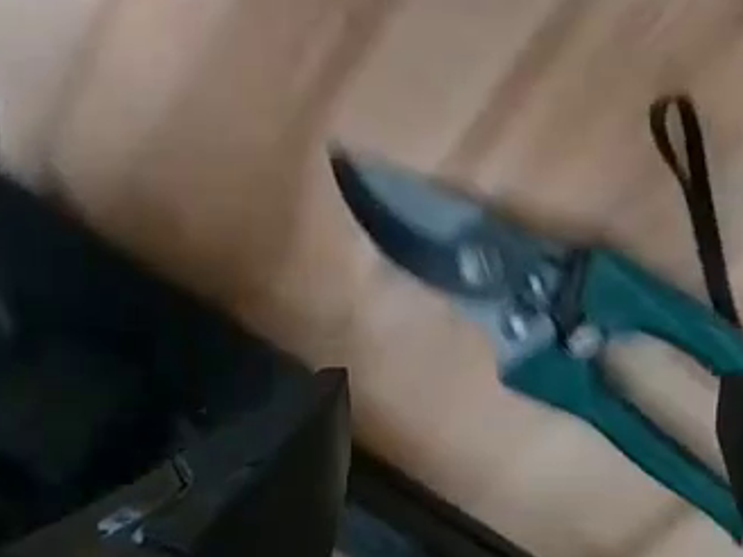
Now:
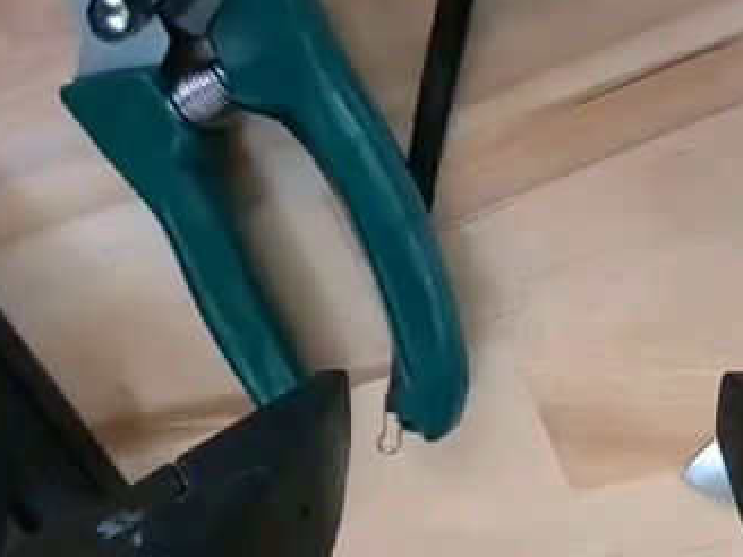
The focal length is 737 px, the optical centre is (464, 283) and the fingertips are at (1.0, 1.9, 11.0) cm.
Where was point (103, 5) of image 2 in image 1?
[509, 324]
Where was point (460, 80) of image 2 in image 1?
[724, 250]
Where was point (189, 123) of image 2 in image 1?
[583, 360]
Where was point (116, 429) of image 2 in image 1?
out of view
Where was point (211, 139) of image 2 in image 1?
[594, 361]
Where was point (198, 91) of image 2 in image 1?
[586, 340]
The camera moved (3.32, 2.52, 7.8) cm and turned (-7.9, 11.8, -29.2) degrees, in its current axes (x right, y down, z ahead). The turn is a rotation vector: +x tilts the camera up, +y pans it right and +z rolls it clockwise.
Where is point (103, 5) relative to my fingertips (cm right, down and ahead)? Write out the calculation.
Match in image 1: (509, 324)
Lens distortion: small
With the camera's turn undone = (509, 324) rotated by (7.9, -11.8, 29.2) degrees = (362, 205)
Parallax in x = 362 - 103 = 259 px
Pixels from centre = 362 - 464 = -102 px
Depth = (focal length * move right - pixels from centre * move ahead) / parallax = (737 * 3.32 - (-102) * 7.8) / 259 = (2446.84 - (-795.6)) / 259 = 3242.44 / 259 = 12.5 cm
Right of the camera = (x - centre x) * depth / focal length = (103 - 464) * 12.5 / 737 = -6.1 cm
Down from the camera = (y - centre y) * depth / focal length = (5 - 283) * 12.5 / 737 = -4.7 cm
Offset = (right, down, depth) - fingertips = (-6.1, -4.7, 12.5) - (1.0, 1.9, 11.0) = (-7.1, -6.6, 1.5) cm
Would the fingertips close on that exact spot? no
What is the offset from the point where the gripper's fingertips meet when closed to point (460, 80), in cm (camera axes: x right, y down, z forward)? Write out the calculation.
Match in image 1: (724, 250)
Lens distortion: small
With the camera's turn undone = (724, 250) rotated by (7.9, -11.8, 29.2) degrees = (578, 244)
Parallax in y = 244 - 80 = 164 px
Pixels from centre = 244 - 283 = -39 px
Depth = (focal length * move down - pixels from centre * move ahead) / parallax = (737 * 2.52 - (-39) * 7.8) / 164 = (1857.24 - (-304.2)) / 164 = 2161.44 / 164 = 13.2 cm
Right of the camera = (x - centre x) * depth / focal length = (460 - 464) * 13.2 / 737 = -0.1 cm
Down from the camera = (y - centre y) * depth / focal length = (80 - 283) * 13.2 / 737 = -3.6 cm
Offset = (right, down, depth) - fingertips = (-0.1, -3.6, 13.2) - (1.0, 1.9, 11.0) = (-1.1, -5.5, 2.2) cm
Would the fingertips close on that exact spot? no
